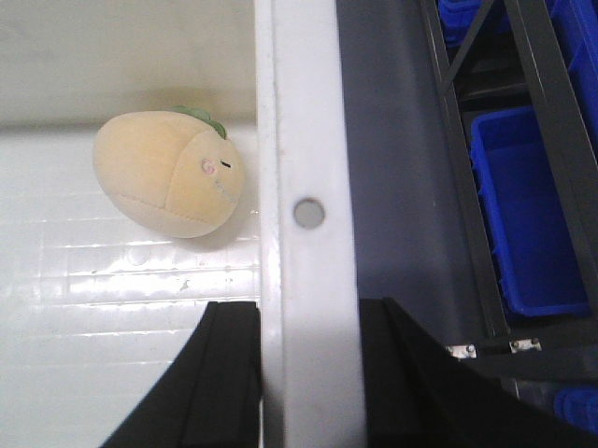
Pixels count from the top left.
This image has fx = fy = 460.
Input: What depth does the camera see the point at 496,156 at, in cm? A rough figure will do.
Output: 102 cm
Input: For this image, is the point at 447,321 less than 78 cm away from the camera? (Y/N)
Output: N
Input: Let me know the depth of the point at 106,46. Give it in cm. A rough figure will do.
Output: 25 cm
Input: What distance separates the point at 306,309 from the point at 496,156, in cm? A rough figure will do.
Output: 104 cm
Input: distance camera the point at 214,291
Give it in cm. A rough figure will do.
Output: 31 cm
Input: Tell me the distance between the camera and the point at 524,298. Give it in cm. A rough figure will do.
Output: 91 cm
Input: What is the depth value of the point at 306,309, in cm? A rough figure will do.
Output: 9 cm
Input: In the actual world, the point at 214,291 is how far from the point at 409,420, in cm? A rough figure will do.
Output: 24 cm
